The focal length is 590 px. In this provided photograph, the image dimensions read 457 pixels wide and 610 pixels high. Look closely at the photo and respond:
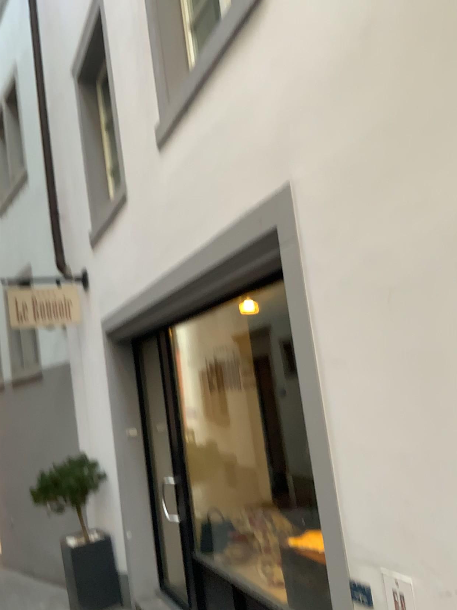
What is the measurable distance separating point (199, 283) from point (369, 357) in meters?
1.60

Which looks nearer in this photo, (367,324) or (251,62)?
(367,324)

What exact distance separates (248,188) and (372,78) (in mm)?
911

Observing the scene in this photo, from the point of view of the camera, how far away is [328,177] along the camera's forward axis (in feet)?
6.88

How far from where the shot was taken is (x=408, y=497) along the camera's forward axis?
1.83 metres

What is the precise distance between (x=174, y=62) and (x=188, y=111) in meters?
0.71

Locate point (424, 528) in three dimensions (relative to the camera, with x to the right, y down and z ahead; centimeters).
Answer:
(59, 67, 177)

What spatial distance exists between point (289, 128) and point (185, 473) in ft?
10.3

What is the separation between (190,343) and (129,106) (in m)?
1.85

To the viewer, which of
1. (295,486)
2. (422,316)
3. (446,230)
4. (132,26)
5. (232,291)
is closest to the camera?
(446,230)

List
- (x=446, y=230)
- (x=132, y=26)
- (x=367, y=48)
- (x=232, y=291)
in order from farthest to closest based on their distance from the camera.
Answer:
(x=132, y=26) > (x=232, y=291) > (x=367, y=48) > (x=446, y=230)

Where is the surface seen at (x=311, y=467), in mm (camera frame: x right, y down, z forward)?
(328, 641, 2327)

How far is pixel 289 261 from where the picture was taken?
2.39 m

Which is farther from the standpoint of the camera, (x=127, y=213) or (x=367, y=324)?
(x=127, y=213)

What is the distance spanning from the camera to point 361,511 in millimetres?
2058

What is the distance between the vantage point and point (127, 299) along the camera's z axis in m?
4.53

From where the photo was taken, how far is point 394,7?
1739 millimetres

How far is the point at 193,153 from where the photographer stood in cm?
328

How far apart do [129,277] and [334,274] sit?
2643mm

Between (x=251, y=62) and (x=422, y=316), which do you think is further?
(x=251, y=62)

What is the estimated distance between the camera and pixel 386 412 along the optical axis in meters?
1.91

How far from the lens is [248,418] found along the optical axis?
4866 millimetres

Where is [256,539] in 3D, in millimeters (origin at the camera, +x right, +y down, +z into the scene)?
(213, 1760, 4420)
